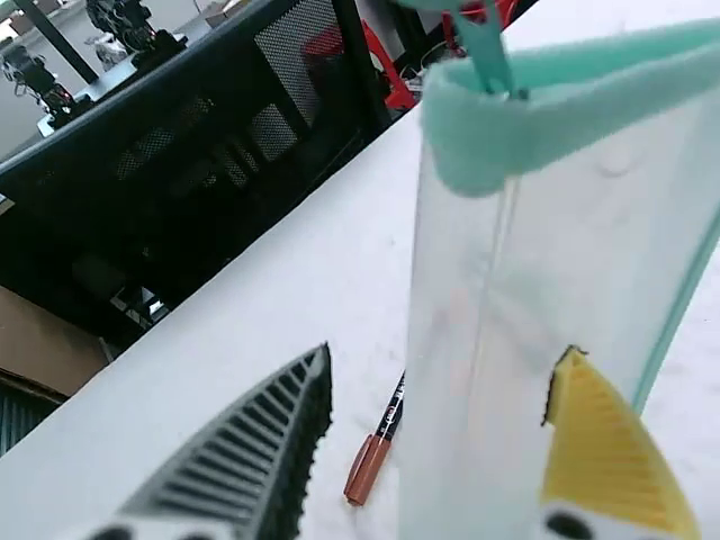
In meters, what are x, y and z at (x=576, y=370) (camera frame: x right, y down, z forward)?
(0.048, 0.022, 0.113)

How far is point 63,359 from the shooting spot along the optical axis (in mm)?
1104

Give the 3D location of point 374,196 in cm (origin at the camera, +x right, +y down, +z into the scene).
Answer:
(1.4, -7.6, 50.9)

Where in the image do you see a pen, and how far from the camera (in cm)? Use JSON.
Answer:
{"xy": [376, 451], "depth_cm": 30.3}

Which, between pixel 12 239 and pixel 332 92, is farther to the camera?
pixel 12 239

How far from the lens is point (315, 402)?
0.113 metres

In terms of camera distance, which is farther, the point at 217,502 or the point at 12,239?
the point at 12,239

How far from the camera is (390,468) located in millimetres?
298

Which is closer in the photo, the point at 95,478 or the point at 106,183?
the point at 95,478

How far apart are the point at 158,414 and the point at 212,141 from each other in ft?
0.987

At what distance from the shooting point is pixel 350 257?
0.459 meters

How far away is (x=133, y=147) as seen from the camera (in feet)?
1.723

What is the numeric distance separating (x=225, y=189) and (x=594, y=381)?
574mm

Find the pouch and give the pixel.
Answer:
(563, 259)

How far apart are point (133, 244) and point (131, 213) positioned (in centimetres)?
5.0

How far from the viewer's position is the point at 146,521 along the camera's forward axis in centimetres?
7.8

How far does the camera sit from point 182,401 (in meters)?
0.429

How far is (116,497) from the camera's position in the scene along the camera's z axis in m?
0.387

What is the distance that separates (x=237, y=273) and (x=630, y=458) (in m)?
0.473
